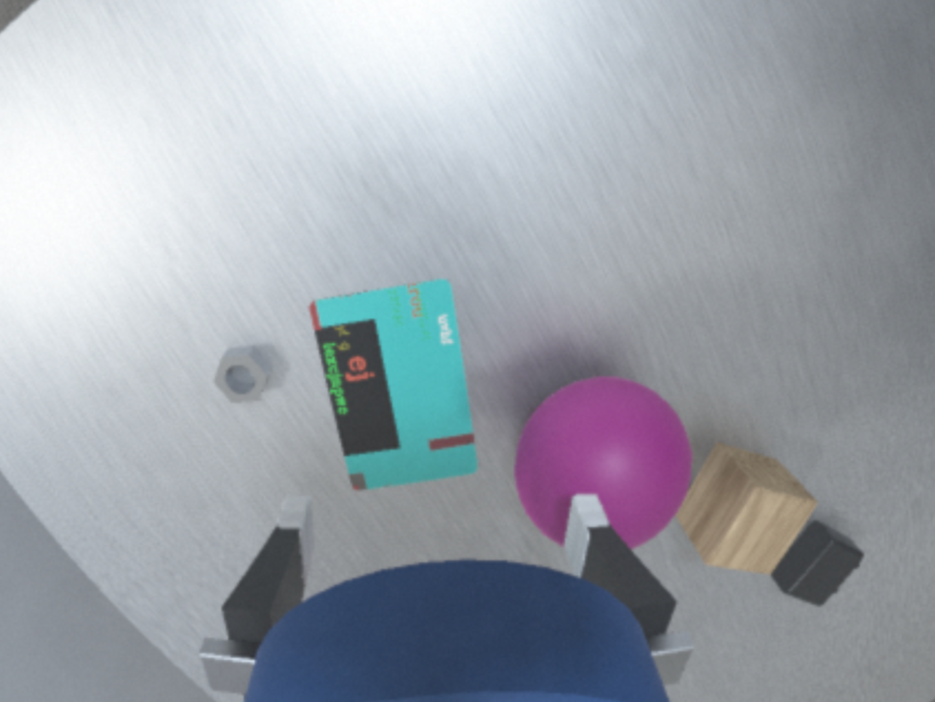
The TCP must translate sideways to align with the ball at x=603, y=457, by 2 inches to the right.
The approach-axis offset between the TCP and the point at x=831, y=215 is 3 inches.
Lining my fingers up with the nut at x=235, y=386 takes a sideways move of 3 inches to the left.
From the wrist cam's viewpoint, getting the tool on the block at x=743, y=510 means going down.
The separation between the fingertips and the charger at x=816, y=563 measures 9 inches.
The side-to-side move that centers the gripper on the block at x=743, y=510 is 5 inches to the right.
Relative to my fingers, the card at x=397, y=384 is on my left.
